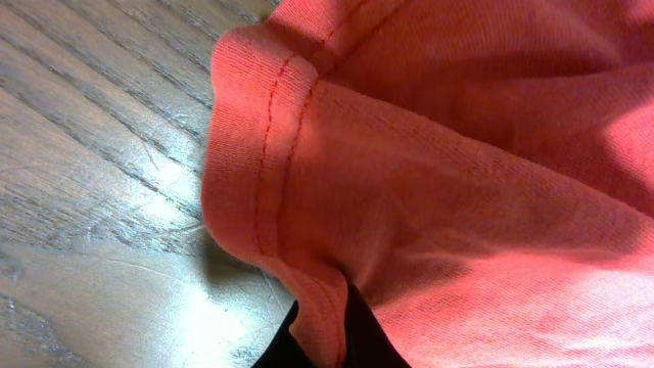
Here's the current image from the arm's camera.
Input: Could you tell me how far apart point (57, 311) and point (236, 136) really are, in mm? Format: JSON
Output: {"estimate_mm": 70}
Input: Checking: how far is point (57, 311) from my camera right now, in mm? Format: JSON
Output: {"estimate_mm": 89}
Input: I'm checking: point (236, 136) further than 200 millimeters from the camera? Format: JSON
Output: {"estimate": false}
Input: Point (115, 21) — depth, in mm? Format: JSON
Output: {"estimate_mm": 70}
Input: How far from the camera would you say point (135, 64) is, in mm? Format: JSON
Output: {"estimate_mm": 73}
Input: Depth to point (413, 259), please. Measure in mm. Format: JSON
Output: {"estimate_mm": 93}
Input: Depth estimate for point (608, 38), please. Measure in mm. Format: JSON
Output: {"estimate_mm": 82}
